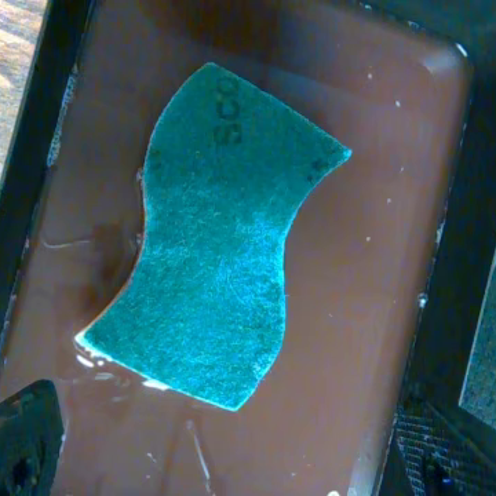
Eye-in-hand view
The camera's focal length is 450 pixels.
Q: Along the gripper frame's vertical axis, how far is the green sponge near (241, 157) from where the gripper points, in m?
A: Up by 0.03 meters.
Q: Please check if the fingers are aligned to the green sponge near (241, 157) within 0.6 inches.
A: No.
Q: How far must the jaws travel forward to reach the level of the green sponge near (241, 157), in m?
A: 0.09 meters.
